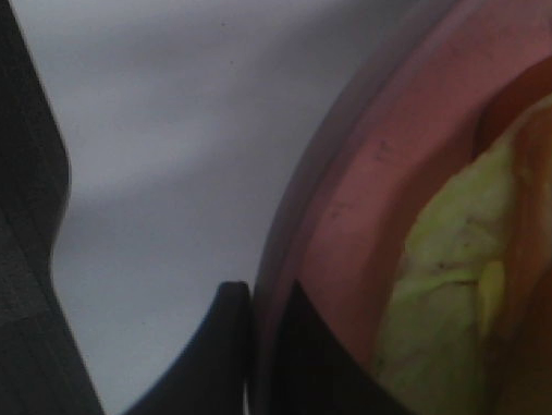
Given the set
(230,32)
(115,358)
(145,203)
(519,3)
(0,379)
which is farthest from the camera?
(0,379)

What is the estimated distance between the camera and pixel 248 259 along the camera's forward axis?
0.258m

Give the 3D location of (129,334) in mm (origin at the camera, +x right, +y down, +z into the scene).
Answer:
(-68, 59, 254)

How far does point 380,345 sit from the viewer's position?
130mm

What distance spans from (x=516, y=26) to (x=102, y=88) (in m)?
0.147

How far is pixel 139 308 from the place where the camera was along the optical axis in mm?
250

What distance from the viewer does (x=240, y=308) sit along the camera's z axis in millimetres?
102

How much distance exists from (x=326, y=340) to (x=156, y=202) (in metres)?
0.153

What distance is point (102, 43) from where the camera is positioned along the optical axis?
0.196m

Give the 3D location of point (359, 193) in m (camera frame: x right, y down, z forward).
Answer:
(0.018, -0.003, 0.118)

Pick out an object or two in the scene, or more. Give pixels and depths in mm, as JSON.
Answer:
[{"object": "sandwich", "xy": [452, 308], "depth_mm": 128}]

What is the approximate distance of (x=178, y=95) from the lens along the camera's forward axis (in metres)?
0.213

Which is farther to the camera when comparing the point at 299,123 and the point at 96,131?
the point at 299,123

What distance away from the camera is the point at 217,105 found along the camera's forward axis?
220mm

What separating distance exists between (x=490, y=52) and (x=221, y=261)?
0.167m

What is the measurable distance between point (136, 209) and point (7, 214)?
0.883m

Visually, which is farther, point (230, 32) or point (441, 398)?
point (230, 32)

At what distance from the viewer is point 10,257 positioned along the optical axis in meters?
1.033
